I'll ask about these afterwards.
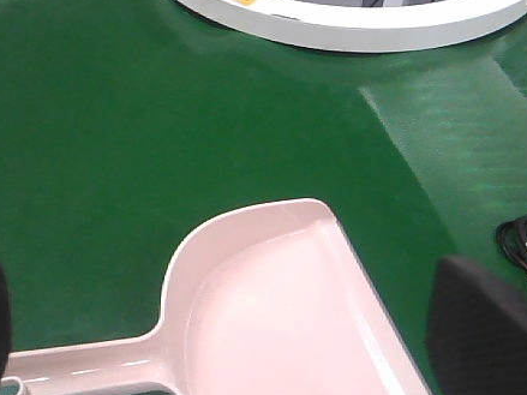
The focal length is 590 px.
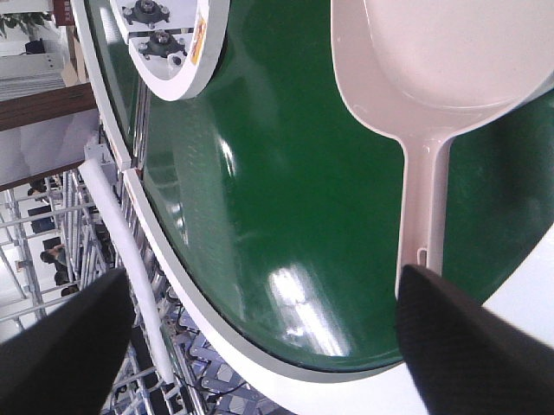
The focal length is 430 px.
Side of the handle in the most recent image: right.
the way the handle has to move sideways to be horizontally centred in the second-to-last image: right.
